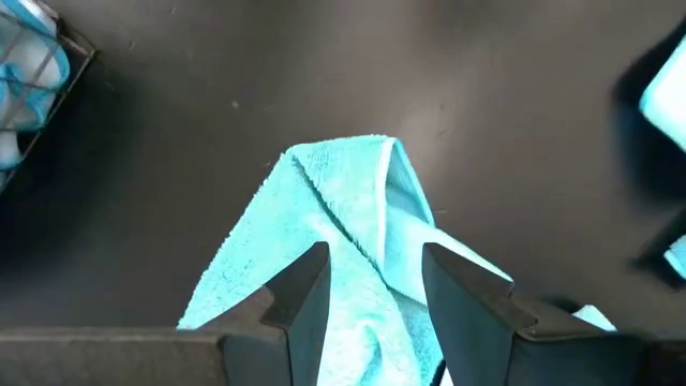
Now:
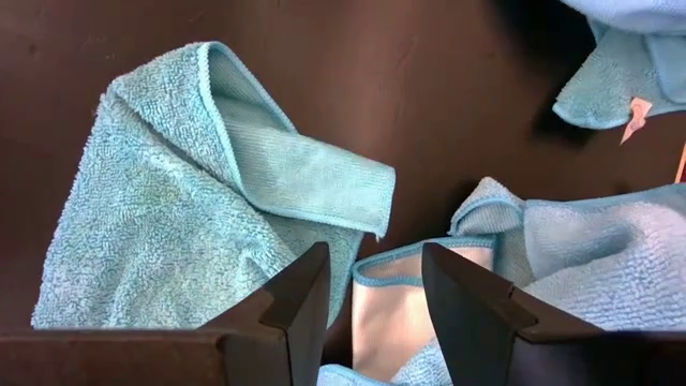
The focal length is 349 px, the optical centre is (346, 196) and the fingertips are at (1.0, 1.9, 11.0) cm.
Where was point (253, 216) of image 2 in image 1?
[386, 294]
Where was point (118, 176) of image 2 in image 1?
[278, 227]
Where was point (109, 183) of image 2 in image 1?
[269, 232]
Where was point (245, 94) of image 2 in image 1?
[401, 183]
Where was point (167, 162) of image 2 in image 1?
[325, 228]
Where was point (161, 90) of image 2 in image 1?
[339, 168]
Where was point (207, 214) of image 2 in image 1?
[343, 279]
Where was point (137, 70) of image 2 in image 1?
[321, 144]
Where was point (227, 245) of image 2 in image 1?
[351, 308]
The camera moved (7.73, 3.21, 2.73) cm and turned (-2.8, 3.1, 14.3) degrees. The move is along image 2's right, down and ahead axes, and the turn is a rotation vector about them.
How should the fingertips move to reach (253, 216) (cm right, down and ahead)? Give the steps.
Match in image 1: (386, 294)
Lens distortion: small
Without the rotation = (386, 294) rotated by (2.8, -3.1, -14.3) degrees = (387, 265)
Disparity in x = 387 - 253 = 134 px
Pixels from centre = 387 - 346 = 41 px
Depth = (focal length * move right - pixels from centre * move ahead) / disparity = (349 * 7.73 - 41 * 2.73) / 134 = (2697.77 - 111.93) / 134 = 2585.84 / 134 = 19.3 cm
Right of the camera = (x - centre x) * depth / focal length = (253 - 346) * 19.3 / 349 = -5.1 cm
Down from the camera = (y - centre y) * depth / focal length = (216 - 196) * 19.3 / 349 = 1.1 cm
From the fingertips = (right, down, depth) - fingertips = (-5.1, 1.1, 19.3) - (1.0, 1.9, 11.0) = (-6.1, -0.8, 8.3) cm
Between the fingers? no
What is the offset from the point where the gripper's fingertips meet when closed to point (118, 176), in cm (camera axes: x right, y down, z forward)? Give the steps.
Match in image 1: (278, 227)
Lens distortion: small
Without the rotation = (278, 227) rotated by (2.8, -3.1, -14.3) degrees = (266, 229)
Disparity in x = 266 - 118 = 148 px
Pixels from centre = 266 - 346 = -80 px
Depth = (focal length * move right - pixels from centre * move ahead) / disparity = (349 * 7.73 - (-80) * 2.73) / 148 = (2697.77 - (-218.4)) / 148 = 2916.17 / 148 = 19.7 cm
Right of the camera = (x - centre x) * depth / focal length = (118 - 346) * 19.7 / 349 = -12.9 cm
Down from the camera = (y - centre y) * depth / focal length = (176 - 196) * 19.7 / 349 = -1.1 cm
From the fingertips = (right, down, depth) - fingertips = (-12.9, -1.1, 19.7) - (1.0, 1.9, 11.0) = (-13.9, -3.0, 8.7) cm
Between the fingers? no
